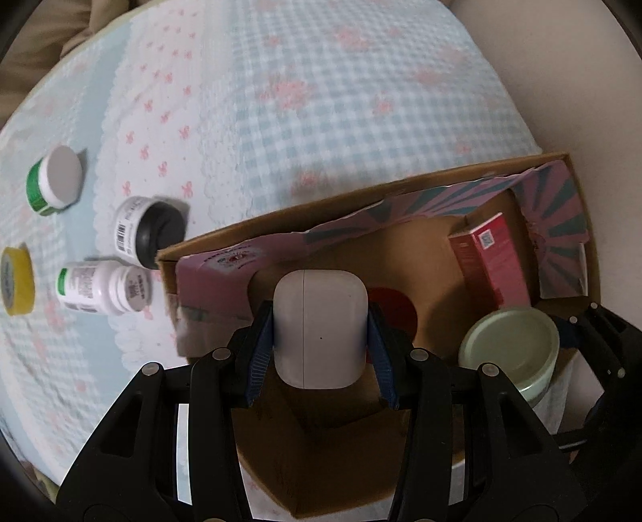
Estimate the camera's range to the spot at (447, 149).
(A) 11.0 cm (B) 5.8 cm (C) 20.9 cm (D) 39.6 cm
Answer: C
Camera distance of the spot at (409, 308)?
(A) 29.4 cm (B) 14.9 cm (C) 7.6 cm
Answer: B
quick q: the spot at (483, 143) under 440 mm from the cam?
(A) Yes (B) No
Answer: A
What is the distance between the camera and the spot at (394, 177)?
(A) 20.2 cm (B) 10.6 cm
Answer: A
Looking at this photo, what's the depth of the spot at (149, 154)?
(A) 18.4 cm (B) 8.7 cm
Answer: A
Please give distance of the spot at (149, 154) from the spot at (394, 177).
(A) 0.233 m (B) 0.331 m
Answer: A
